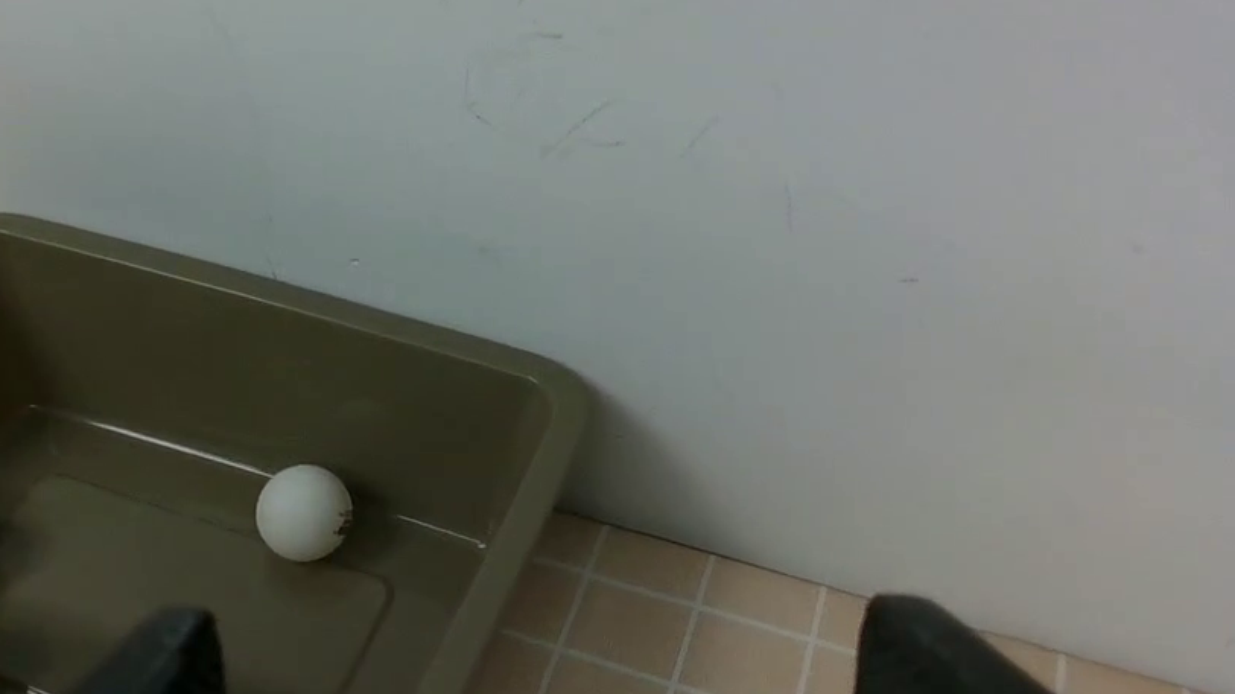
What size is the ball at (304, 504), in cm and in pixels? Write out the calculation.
Physical span: about 4.0 cm
Edge pixels: (304, 464), (304, 560)
Apparent span = 560 - 464 = 96 px
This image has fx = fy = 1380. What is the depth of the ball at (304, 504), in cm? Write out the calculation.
Depth = focal length * physical span / apparent span = 1380 * 4.0 / 96 = 57.5 cm
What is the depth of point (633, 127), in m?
0.476
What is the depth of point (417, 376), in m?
0.566
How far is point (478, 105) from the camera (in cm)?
49.2
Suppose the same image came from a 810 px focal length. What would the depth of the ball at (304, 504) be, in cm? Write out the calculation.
Depth = focal length * physical span / apparent span = 810 * 4.0 / 96 = 33.8 cm
